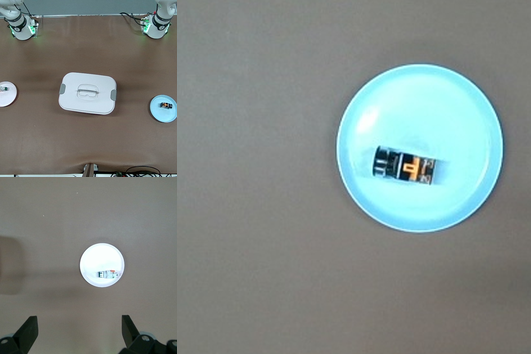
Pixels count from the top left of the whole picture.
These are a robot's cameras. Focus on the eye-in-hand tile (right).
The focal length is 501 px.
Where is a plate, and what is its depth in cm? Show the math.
Position in the image: (440, 100)
Edge pixels: (420, 65), (420, 232)
Apparent size = 232 - 65 = 167 px
Actual size ~ 18.7 cm
Distance from the camera = focal length * actual size / apparent size = 501 * 18.7 / 167 = 56.1 cm
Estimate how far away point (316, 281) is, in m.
0.604
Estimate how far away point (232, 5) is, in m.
0.550
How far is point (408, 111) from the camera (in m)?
0.564
